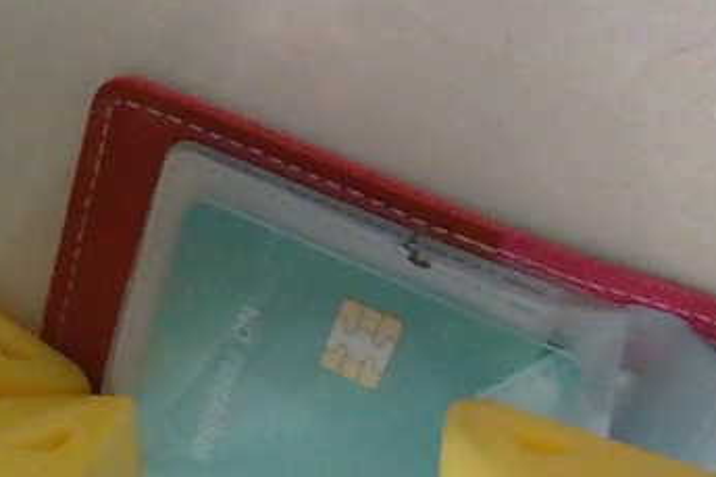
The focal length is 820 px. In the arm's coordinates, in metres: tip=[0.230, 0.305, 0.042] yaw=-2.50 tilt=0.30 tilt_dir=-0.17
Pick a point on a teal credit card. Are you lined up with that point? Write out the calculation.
Teal credit card: pixel (302, 382)
Where the gripper would land: (314, 363)
Error right in the picture ≈ -0.001 m
Error up in the picture ≈ -0.003 m
Picture right, in the arm's axes = (cos(yaw), sin(yaw)) = (cos(-2.50), sin(-2.50)) = (-0.801, -0.598)
Picture up, in the arm's axes = (-sin(yaw), cos(yaw)) = (0.598, -0.801)
Move = error right · picture right + error up · picture up = -0.001 · (-0.801, -0.598) + (-0.003) · (0.598, -0.801) = (-0.001, 0.003) m
New position = tip + move = (0.230, 0.305) + (-0.001, 0.003) = (0.229, 0.308) m
Distance to move = √((-0.001)² + 0.003²) = 0.003 m
Lined up (within 0.02 m)? 0.003 < 0.02, so yes
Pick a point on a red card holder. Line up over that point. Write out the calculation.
Red card holder: pixel (144, 117)
Where the gripper would land: (314, 363)
Error right in the picture ≈ -0.026 m
Error up in the picture ≈ 0.031 m
Picture right, in the arm's axes = (cos(yaw), sin(yaw)) = (cos(-2.50), sin(-2.50)) = (-0.801, -0.598)
Picture up, in the arm's axes = (-sin(yaw), cos(yaw)) = (0.598, -0.801)
Move = error right · picture right + error up · picture up = -0.026 · (-0.801, -0.598) + 0.031 · (0.598, -0.801) = (0.039, -0.009) m
New position = tip + move = (0.230, 0.305) + (0.039, -0.009) = (0.269, 0.296) m
Distance to move = √(0.039² + (-0.009)²) = 0.040 m
Lined up before moving (within 0.02 m)? 0.040 ≥ 0.02, so no
